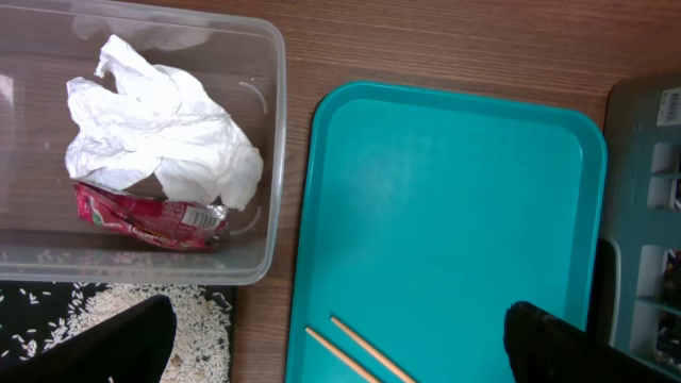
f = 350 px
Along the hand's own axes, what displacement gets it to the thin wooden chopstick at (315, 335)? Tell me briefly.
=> Travel 25mm to the left, 204mm down and 173mm forward.
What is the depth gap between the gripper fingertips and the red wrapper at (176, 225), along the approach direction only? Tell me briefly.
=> 193mm ahead.
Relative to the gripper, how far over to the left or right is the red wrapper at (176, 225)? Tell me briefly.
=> That's 148mm to the left.
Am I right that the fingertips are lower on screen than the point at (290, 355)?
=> No.
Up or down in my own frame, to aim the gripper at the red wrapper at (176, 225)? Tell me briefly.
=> Shift down.
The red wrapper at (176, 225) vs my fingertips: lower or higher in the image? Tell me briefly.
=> In the image, the red wrapper at (176, 225) appears higher than the fingertips.
